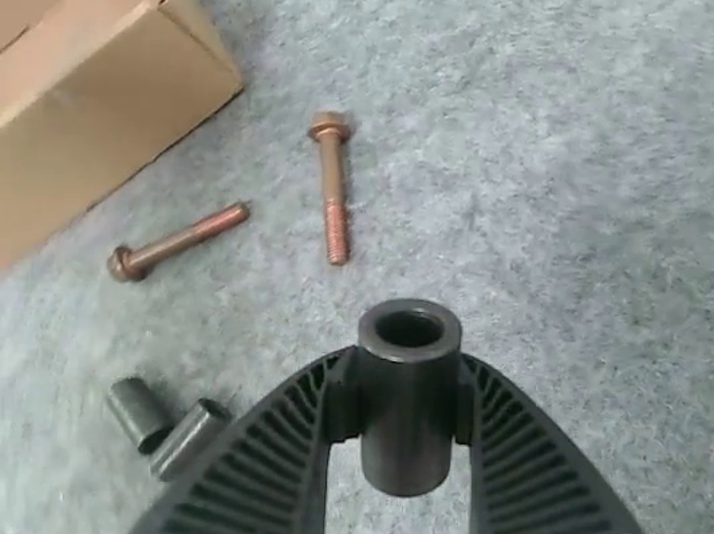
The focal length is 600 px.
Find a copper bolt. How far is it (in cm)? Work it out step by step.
Position in the image: (129, 264)
Opposite edges: (109, 271), (246, 220)
Apparent span = √((246 − 109)² + (271 − 220)²) = 146 px
True span ≈ 7.2 cm
Distance = focal length × true span ÷ apparent span = 600 × 7.2 ÷ 146 = 29.6 cm
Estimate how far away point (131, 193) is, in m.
0.34
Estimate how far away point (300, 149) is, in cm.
30.7
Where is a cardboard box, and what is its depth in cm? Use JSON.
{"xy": [123, 67], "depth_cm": 28.7}
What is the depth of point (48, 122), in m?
0.29
